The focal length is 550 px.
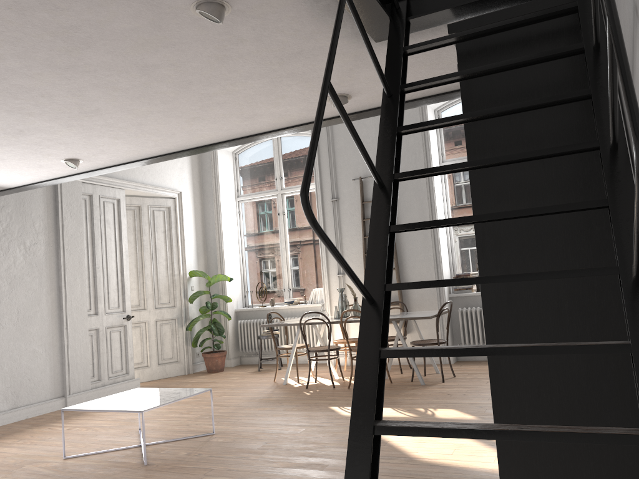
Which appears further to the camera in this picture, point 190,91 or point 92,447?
point 92,447

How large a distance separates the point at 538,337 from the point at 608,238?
1.66 ft

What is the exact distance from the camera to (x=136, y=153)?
476 cm

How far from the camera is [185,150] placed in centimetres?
475

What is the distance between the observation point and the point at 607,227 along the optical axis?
2.29m

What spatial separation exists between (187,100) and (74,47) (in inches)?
36.4

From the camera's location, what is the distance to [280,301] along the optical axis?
942 centimetres

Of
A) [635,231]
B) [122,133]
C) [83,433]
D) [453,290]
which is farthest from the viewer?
[453,290]

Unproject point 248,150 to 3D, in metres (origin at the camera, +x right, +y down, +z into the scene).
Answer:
(-1.25, -1.66, 9.80)

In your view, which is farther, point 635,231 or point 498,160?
point 498,160

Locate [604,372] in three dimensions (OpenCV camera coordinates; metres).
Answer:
(1.18, 0.53, 2.28)

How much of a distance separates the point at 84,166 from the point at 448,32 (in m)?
3.71

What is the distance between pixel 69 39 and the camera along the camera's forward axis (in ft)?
8.66

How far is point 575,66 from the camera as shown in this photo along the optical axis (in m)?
2.37

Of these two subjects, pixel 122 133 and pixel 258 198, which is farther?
pixel 258 198

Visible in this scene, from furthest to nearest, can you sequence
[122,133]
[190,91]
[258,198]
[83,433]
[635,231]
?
[258,198], [83,433], [122,133], [190,91], [635,231]

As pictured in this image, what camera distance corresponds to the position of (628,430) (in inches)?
57.2

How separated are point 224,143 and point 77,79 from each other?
159 cm

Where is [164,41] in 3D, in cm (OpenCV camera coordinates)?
(-77, -100, 273)

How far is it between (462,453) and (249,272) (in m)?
6.43

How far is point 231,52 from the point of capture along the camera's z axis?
292 cm

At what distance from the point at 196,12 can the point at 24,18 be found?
29.2 inches

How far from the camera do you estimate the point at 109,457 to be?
4.33 metres
